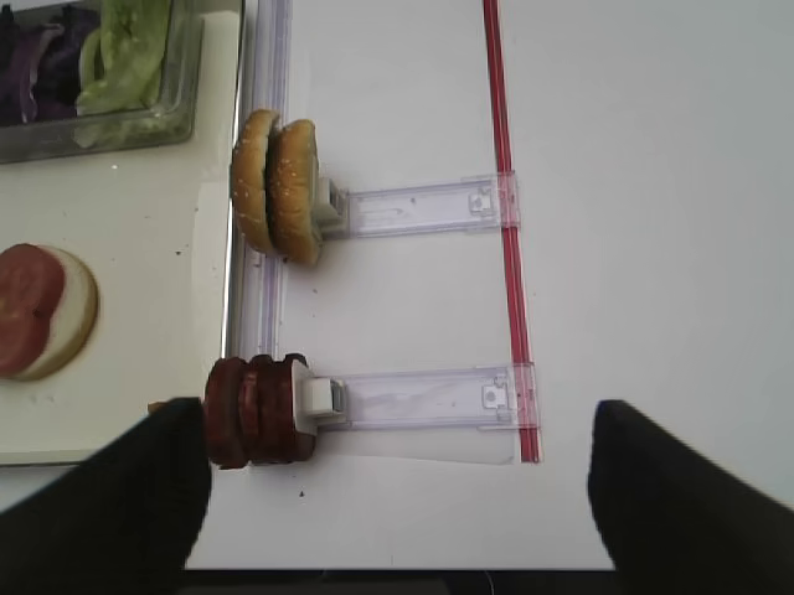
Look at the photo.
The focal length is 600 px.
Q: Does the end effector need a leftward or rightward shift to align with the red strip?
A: Right.
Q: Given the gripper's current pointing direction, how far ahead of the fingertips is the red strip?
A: Approx. 10.9 inches.
